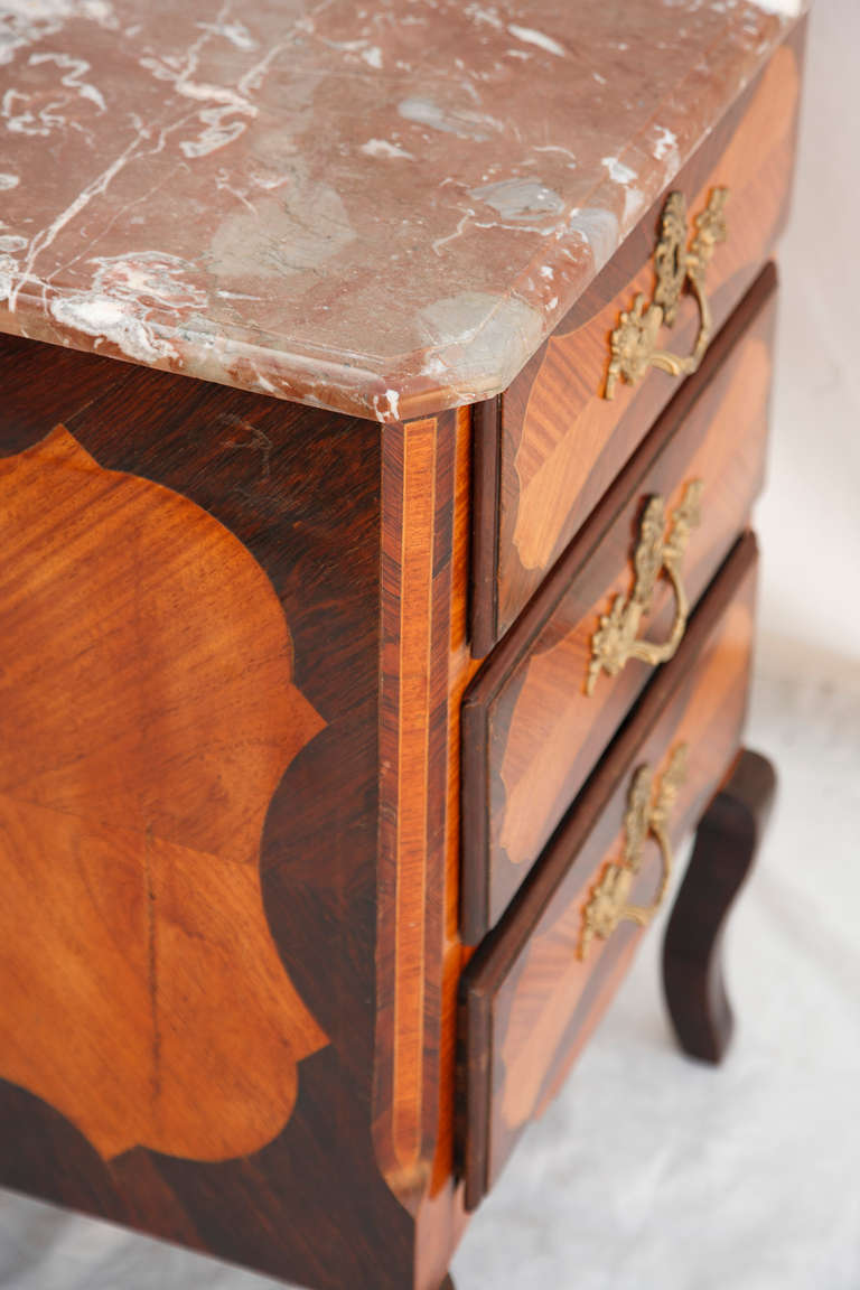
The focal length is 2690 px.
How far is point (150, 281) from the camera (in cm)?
102.9
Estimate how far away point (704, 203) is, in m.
1.244
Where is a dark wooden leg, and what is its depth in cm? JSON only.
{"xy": [712, 907], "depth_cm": 157.3}
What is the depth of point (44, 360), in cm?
105.9
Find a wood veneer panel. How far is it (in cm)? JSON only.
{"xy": [571, 601], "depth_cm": 118.7}
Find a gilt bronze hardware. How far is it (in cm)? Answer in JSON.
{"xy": [631, 862], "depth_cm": 134.3}
